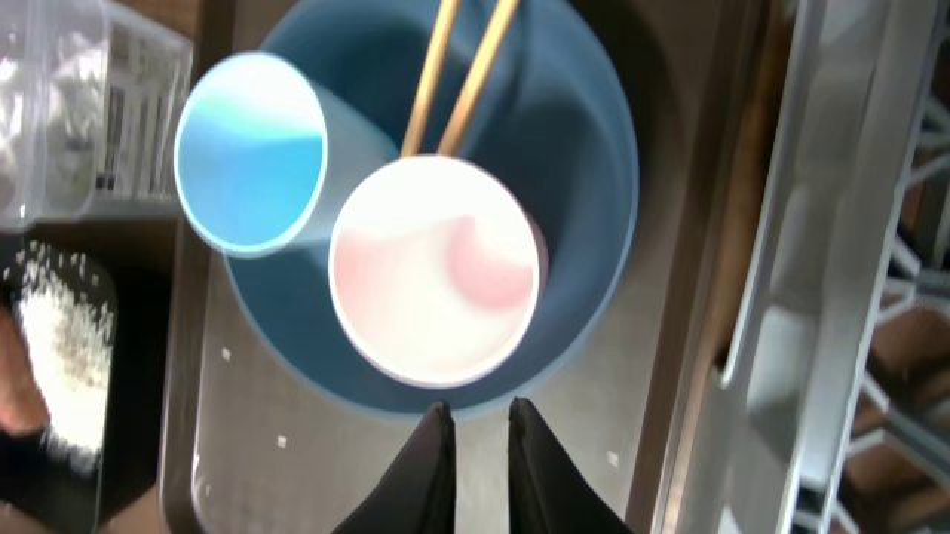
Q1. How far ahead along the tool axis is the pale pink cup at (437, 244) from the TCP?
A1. 133 millimeters

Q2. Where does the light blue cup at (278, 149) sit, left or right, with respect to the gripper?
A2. left

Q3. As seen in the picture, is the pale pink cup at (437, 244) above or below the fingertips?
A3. above

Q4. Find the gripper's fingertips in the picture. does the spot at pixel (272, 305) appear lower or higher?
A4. higher

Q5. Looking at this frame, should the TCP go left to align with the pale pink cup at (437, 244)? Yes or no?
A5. yes

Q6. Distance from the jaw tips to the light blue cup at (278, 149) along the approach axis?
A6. 150 millimeters

